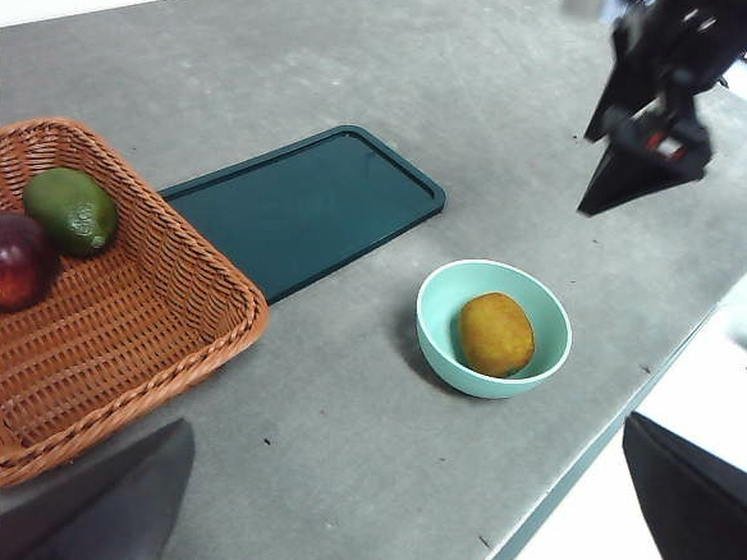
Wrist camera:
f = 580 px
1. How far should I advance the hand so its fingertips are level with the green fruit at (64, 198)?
0.319m more.
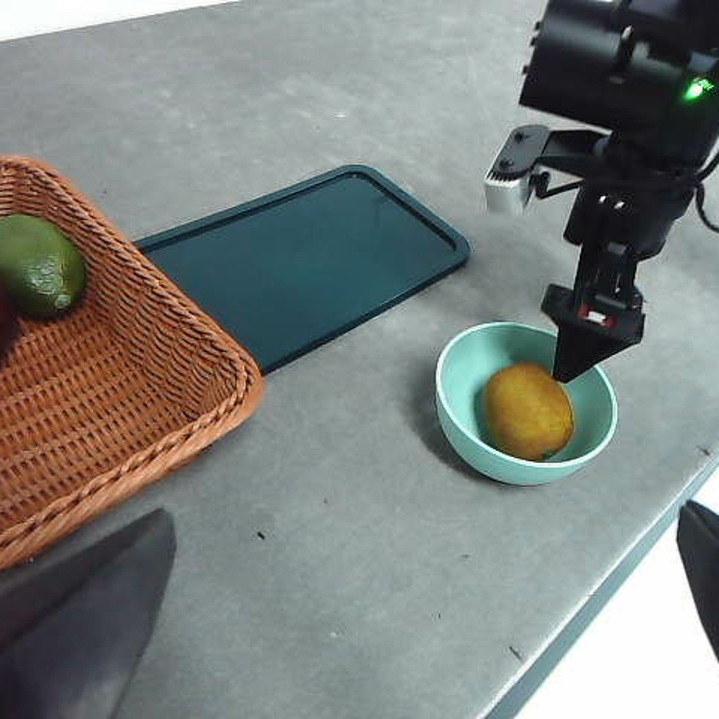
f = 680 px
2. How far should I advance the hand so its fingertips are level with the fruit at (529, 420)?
0.295m more.
